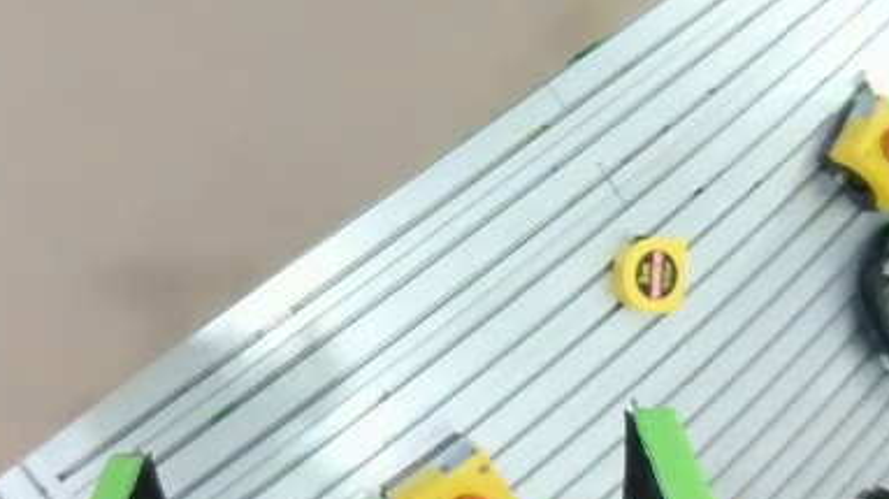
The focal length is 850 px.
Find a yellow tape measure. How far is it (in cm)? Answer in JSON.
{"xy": [651, 272], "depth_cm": 64.2}
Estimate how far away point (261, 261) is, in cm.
45.2
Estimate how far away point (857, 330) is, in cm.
71.3
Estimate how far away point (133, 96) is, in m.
0.439
